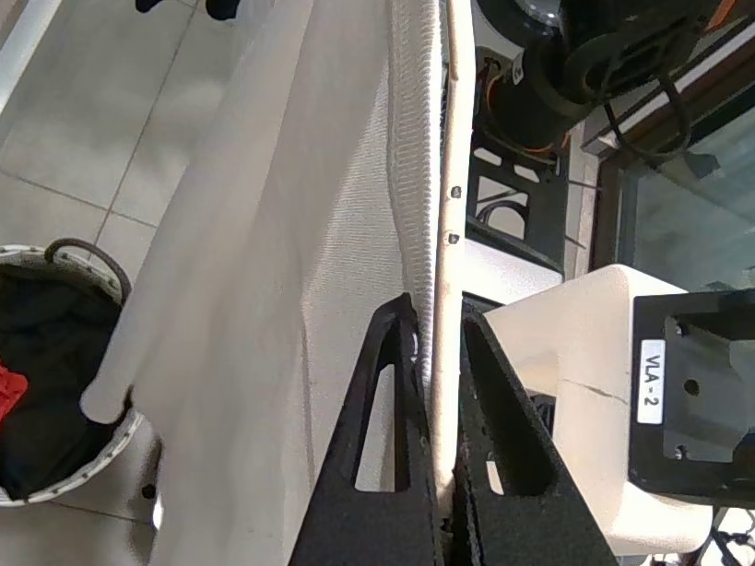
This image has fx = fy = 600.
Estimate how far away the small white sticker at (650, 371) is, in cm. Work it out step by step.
Real size ≈ 4.0 cm
Edge pixels: (649, 423), (652, 339)
Size in the image = sqrt((652 - 649)^2 + (423 - 339)^2) = 84 px
Depth = focal length * real size / size in the image = 600 * 4.0 / 84 = 28.6 cm
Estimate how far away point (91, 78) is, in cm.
138.8
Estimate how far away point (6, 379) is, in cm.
82.0
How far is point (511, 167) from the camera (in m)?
0.613
